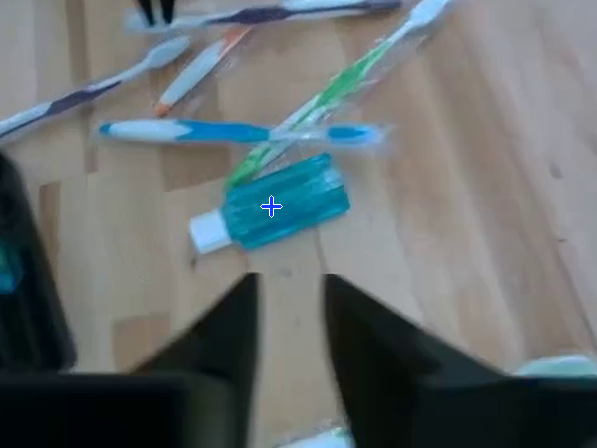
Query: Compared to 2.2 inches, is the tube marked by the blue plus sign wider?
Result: No.
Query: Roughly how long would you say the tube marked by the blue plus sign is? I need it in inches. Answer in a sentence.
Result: In the real world, the longest dimension of the tube marked by the blue plus sign is about 3.6 inches.
